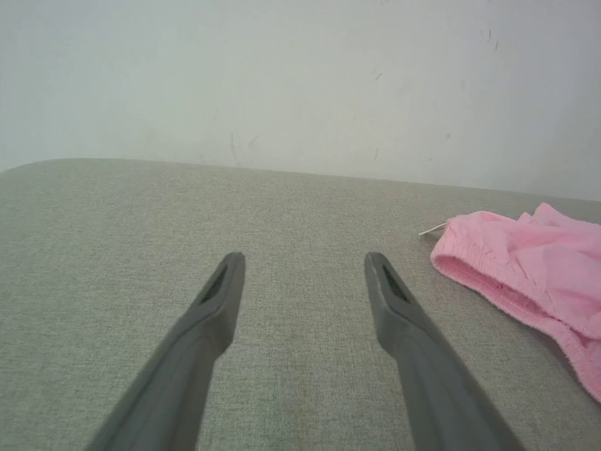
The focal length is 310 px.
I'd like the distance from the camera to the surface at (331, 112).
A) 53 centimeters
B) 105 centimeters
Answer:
A
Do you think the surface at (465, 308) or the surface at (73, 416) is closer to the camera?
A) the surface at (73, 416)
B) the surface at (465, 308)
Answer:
A
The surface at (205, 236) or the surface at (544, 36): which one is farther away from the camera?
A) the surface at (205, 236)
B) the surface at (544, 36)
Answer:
B
